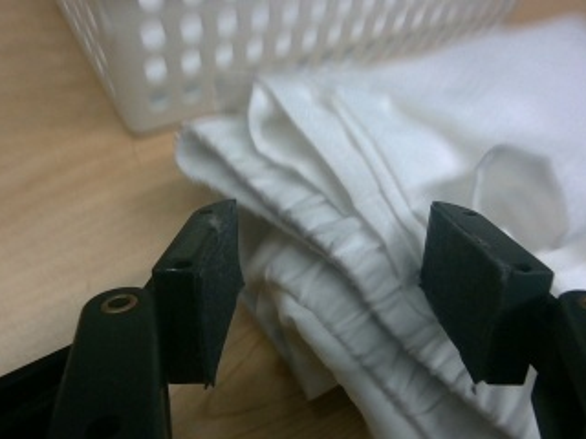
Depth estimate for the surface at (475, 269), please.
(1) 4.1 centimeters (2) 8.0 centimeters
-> 2
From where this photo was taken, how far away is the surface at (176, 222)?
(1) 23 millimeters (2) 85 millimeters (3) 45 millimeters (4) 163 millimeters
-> 4
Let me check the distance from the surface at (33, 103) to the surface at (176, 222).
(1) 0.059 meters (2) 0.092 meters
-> 2
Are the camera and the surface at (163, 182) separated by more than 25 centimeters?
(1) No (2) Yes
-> 1
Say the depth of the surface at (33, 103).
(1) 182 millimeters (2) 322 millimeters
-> 1
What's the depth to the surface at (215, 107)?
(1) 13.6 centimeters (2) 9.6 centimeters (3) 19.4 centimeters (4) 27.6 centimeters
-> 3
